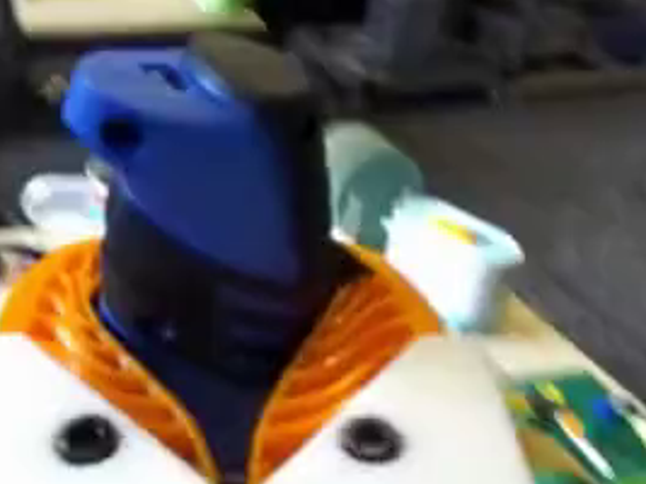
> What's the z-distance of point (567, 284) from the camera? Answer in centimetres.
~281.8 centimetres
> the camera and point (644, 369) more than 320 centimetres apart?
no
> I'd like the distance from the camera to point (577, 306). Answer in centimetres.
~270.8 centimetres
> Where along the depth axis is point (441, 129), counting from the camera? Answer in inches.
~152.6 inches
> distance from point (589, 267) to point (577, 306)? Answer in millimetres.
~269 millimetres
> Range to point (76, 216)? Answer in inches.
~38.7 inches
